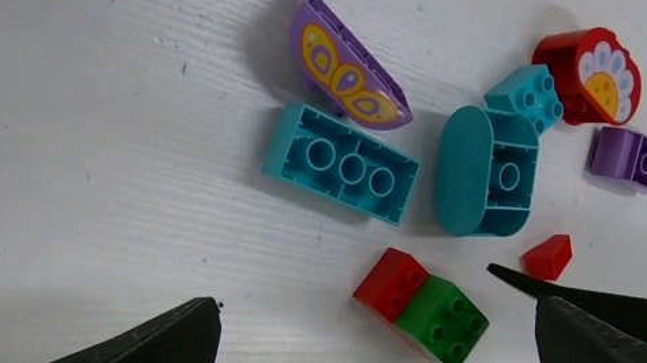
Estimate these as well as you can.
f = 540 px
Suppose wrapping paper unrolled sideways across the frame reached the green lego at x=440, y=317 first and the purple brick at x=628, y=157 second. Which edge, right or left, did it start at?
left
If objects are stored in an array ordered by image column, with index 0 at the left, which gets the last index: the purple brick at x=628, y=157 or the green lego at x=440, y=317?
the purple brick
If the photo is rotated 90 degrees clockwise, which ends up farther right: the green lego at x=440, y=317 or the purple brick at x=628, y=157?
the purple brick
